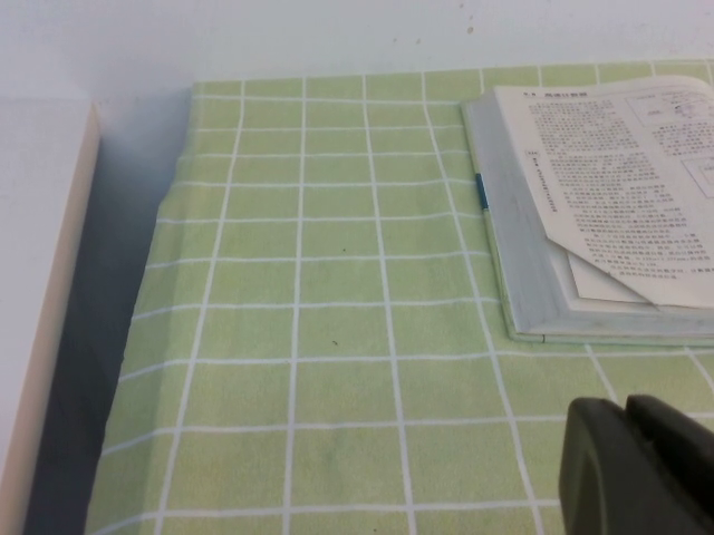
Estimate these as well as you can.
1. am i right that the surface at (83, 58) is further from camera than the pale board at (39, 302)
(Y/N)
Y
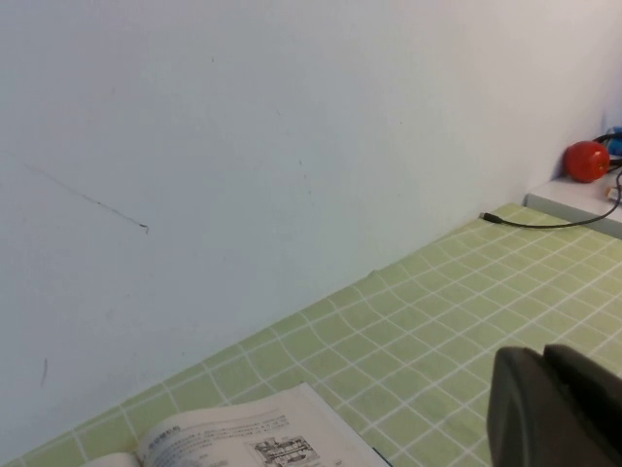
2. am i right that the cloth at (438, 311) is further from camera than the book at (244, 443)
(Y/N)
Y
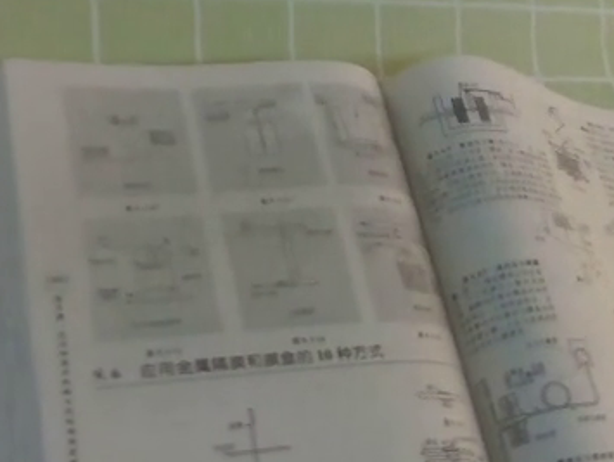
3. am i right that the book at (326, 360) is further from camera than the surface at (383, 40)
(Y/N)
N
